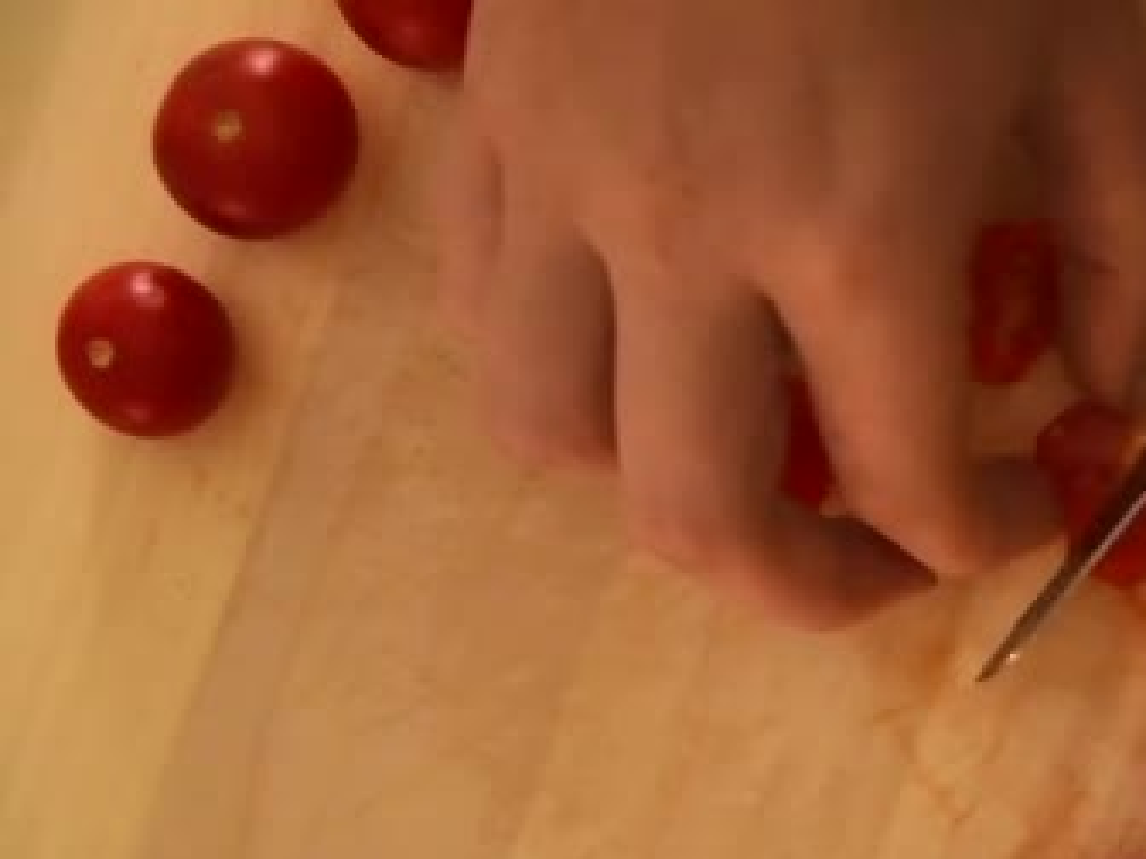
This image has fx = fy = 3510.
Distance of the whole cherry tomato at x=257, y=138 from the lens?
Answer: 46.3 cm.
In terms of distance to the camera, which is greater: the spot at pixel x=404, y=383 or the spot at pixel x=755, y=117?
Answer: The spot at pixel x=404, y=383.
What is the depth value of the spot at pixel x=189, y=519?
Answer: 47.6 cm.
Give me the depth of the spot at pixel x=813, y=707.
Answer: 46.6 cm.
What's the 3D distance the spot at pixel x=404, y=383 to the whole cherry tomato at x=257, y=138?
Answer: 3.8 cm.
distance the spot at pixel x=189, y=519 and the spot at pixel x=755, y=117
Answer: 12.5 cm.
